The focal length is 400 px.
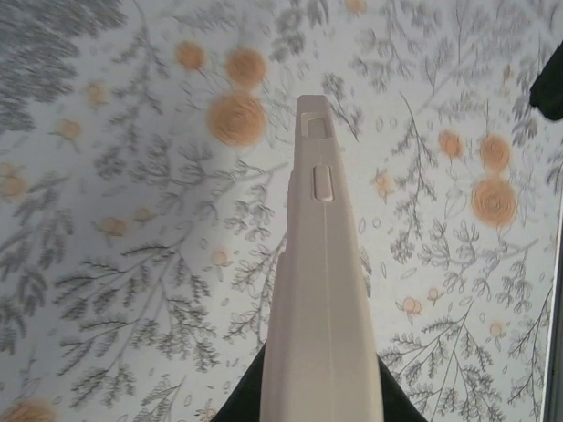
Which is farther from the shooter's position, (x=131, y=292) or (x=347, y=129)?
(x=347, y=129)

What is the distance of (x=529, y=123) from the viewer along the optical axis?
1.023 feet

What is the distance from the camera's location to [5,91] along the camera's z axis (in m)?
0.257

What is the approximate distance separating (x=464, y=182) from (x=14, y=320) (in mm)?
310

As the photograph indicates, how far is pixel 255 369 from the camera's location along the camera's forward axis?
7.3 cm

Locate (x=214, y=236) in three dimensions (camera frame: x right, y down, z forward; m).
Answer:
(-0.042, 0.016, 0.258)

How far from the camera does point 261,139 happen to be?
275 millimetres

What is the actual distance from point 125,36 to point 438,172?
0.243 metres

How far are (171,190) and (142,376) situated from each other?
11.4cm

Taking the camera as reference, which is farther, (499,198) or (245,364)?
(499,198)

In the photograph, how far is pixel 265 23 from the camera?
0.293 m

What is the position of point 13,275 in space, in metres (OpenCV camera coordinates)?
(-0.155, 0.038, 0.238)

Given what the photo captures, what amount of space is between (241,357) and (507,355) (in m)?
0.190

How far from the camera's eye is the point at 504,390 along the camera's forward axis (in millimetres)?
266

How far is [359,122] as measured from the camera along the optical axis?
28.9cm

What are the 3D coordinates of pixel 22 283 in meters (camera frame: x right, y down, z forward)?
(-0.150, 0.042, 0.238)

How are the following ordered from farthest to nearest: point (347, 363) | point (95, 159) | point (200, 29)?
1. point (200, 29)
2. point (95, 159)
3. point (347, 363)

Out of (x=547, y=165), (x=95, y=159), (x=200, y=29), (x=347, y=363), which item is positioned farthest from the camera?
(x=547, y=165)

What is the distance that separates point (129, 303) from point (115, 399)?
2.15 inches

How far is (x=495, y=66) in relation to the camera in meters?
0.318

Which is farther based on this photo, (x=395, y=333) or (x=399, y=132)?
(x=399, y=132)

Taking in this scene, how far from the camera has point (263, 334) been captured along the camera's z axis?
25.1 centimetres

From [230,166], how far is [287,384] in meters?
0.218
